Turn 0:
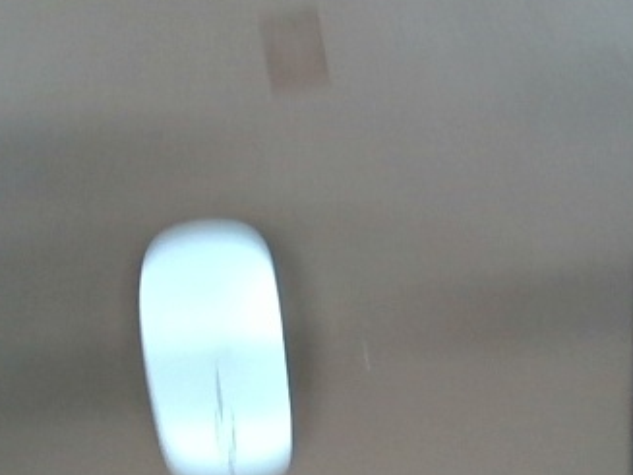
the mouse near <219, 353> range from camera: 0.319 meters.
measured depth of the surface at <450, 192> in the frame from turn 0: 0.322 meters.
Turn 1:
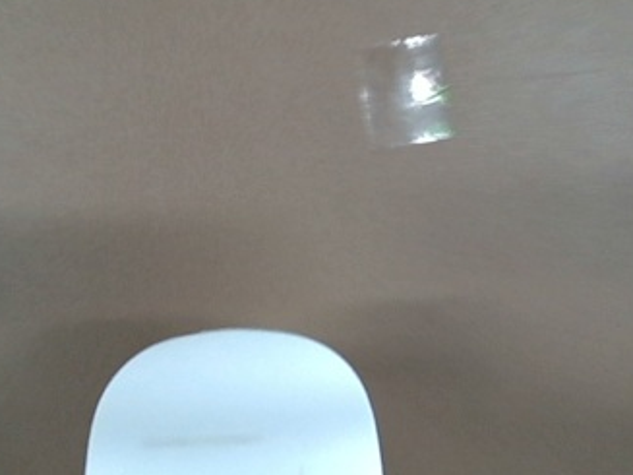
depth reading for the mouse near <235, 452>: 0.146 meters.
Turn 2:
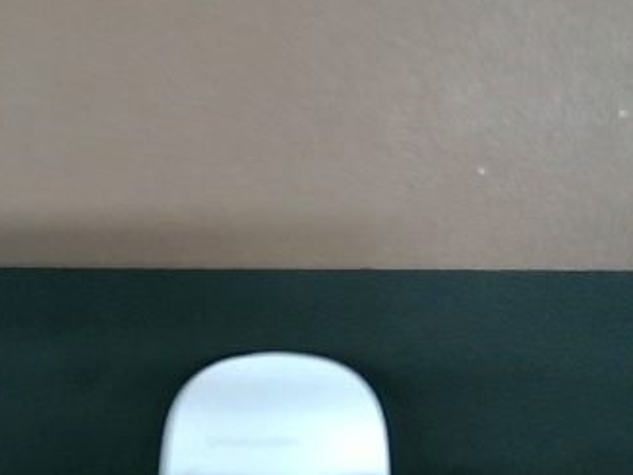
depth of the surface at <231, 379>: 0.195 meters.
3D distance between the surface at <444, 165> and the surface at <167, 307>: 0.084 meters.
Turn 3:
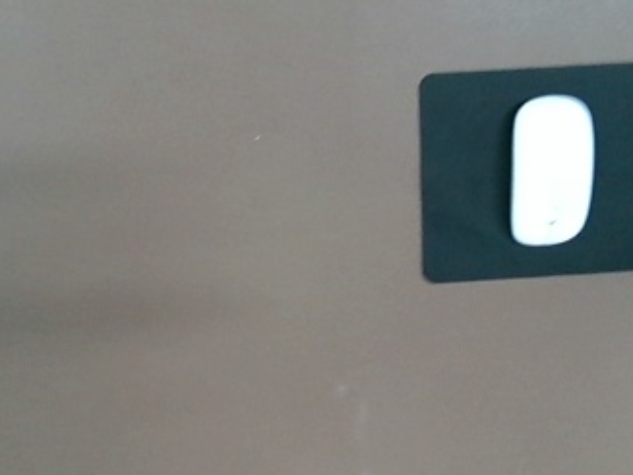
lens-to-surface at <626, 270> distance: 0.612 meters.
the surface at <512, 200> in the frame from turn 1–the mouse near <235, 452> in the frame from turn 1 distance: 0.117 meters.
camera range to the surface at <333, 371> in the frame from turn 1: 0.159 meters.
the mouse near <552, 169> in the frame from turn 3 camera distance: 0.577 meters.
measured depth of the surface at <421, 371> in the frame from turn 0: 0.341 meters.
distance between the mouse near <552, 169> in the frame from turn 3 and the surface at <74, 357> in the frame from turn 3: 0.406 meters.
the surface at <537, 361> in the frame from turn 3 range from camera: 0.628 meters.
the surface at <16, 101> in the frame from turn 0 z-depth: 0.303 meters.
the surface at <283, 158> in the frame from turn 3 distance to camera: 0.571 meters.
